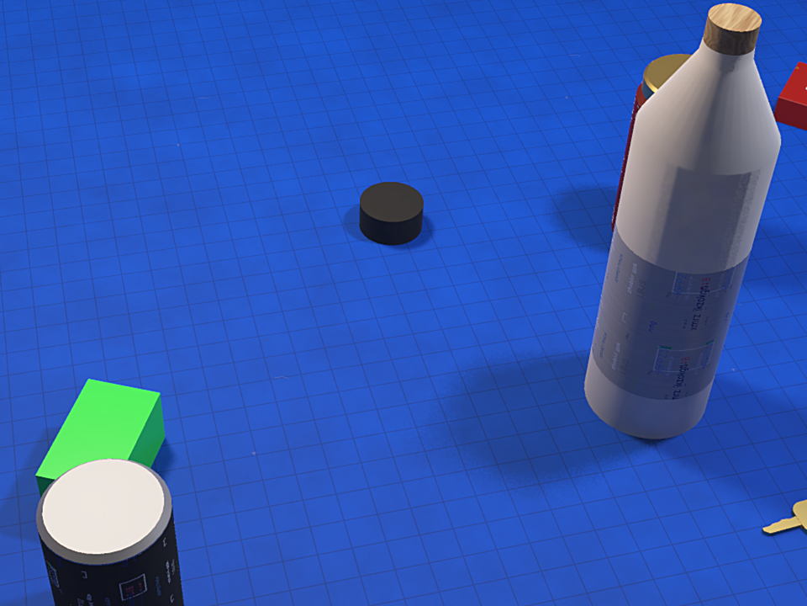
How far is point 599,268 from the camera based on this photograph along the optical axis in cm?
107.8

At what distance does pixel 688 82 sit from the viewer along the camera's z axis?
78.7 centimetres

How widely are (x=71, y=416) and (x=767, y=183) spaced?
46.5cm

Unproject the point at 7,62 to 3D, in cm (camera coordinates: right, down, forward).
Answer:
(-36.7, -22.3, 125.5)

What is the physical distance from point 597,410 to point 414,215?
0.748ft

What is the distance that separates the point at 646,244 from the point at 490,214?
0.29 meters

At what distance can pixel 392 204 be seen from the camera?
1.09m

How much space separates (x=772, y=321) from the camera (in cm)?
104.2

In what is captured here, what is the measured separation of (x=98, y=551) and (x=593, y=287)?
0.48m

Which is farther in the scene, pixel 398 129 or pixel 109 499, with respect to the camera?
pixel 398 129

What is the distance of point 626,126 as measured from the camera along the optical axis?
48.12 inches

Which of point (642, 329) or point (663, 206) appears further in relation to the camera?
point (642, 329)

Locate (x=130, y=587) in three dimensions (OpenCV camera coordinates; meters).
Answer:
(-0.150, 0.156, 0.744)

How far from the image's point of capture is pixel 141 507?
74.8 cm

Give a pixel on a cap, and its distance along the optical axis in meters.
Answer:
[391, 213], 1.079 meters

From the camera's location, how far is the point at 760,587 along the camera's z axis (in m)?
0.86

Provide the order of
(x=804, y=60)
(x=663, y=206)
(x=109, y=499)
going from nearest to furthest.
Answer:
1. (x=109, y=499)
2. (x=663, y=206)
3. (x=804, y=60)

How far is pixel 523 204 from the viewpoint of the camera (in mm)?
1134

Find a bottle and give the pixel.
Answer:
(683, 234)
